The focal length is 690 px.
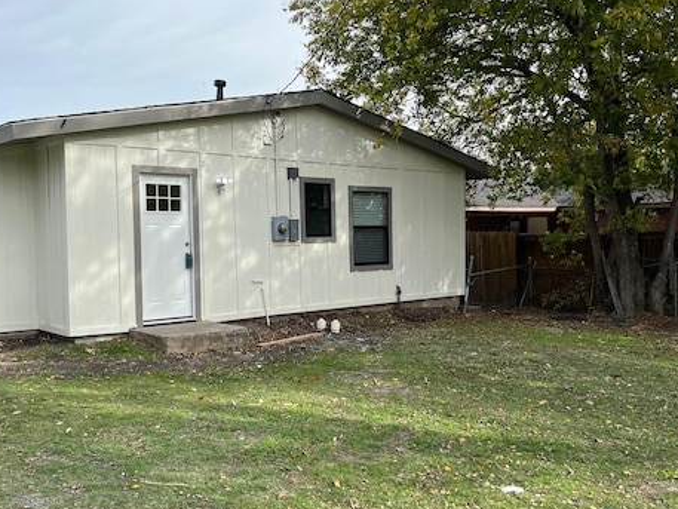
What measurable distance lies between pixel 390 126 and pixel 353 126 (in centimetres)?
62

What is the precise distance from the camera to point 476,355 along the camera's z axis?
803 centimetres

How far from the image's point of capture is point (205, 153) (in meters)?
9.30

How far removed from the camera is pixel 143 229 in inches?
345

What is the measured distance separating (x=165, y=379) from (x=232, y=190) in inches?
145

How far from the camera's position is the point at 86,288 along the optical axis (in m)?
8.24

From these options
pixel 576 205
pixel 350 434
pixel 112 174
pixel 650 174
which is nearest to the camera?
pixel 350 434

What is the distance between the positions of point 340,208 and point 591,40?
4.24 meters

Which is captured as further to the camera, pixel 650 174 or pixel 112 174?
pixel 650 174

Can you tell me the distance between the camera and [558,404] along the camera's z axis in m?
5.74

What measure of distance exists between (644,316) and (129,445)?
946cm

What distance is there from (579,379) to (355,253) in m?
4.94

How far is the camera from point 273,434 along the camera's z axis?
4.73m

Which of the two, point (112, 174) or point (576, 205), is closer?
point (112, 174)

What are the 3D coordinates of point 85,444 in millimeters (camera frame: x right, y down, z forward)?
(-1660, 1242, 4473)

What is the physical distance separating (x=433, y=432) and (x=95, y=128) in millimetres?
5419

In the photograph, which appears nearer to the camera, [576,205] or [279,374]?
[279,374]

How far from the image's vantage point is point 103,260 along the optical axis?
27.5 ft

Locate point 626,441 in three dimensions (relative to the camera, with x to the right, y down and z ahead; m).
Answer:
(1.92, 1.25, 4.71)

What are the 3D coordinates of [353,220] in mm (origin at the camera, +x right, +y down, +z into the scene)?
(233, -543, 11059)

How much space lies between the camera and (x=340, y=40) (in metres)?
12.9

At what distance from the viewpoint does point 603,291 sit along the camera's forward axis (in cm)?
1256

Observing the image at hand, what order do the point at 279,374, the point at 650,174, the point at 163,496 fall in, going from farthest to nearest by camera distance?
the point at 650,174, the point at 279,374, the point at 163,496
